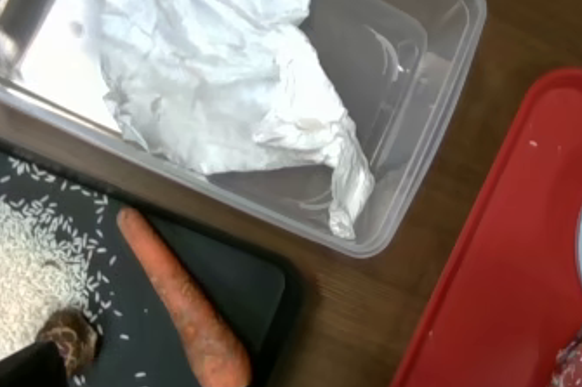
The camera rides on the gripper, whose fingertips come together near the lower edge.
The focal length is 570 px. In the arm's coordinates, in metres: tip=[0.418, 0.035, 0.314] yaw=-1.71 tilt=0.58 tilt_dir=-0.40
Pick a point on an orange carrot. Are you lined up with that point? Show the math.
Orange carrot: pixel (214, 349)
Going straight down, the gripper lands at: (269, 261)
Offset right in the image ≈ -0.036 m
Offset up in the image ≈ -0.055 m
Image right, in the arm's axes = (cos(yaw), sin(yaw)) = (cos(-1.71), sin(-1.71)) = (-0.139, -0.990)
Image up, in the arm's axes = (-sin(yaw), cos(yaw)) = (0.990, -0.139)
Move = offset right × image right + offset up × image up = -0.036 × (-0.139, -0.990) + (-0.055) × (0.990, -0.139) = (-0.049, 0.043) m
Goal = tip + move = (0.418, 0.035) + (-0.049, 0.043) = (0.369, 0.078) m
Length of the move = √((-0.049)² + 0.043²) = 0.065 m
Lined up (within 0.02 m)? 0.065 ≥ 0.02, so no
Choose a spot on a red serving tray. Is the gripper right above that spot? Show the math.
Red serving tray: pixel (508, 309)
Going straight down, the gripper lands at: (269, 261)
Offset right in the image ≈ 0.187 m
Offset up in the image ≈ -0.036 m
Image right, in the arm's axes = (cos(yaw), sin(yaw)) = (cos(-1.71), sin(-1.71)) = (-0.139, -0.990)
Image up, in the arm's axes = (-sin(yaw), cos(yaw)) = (0.990, -0.139)
Move = offset right × image right + offset up × image up = 0.187 × (-0.139, -0.990) + (-0.036) × (0.990, -0.139) = (-0.062, -0.180) m
Goal = tip + move = (0.418, 0.035) + (-0.062, -0.180) = (0.356, -0.145) m
Length of the move = √((-0.062)² + (-0.180)²) = 0.190 m
Lined up (within 0.02 m)? 0.190 ≥ 0.02, so no
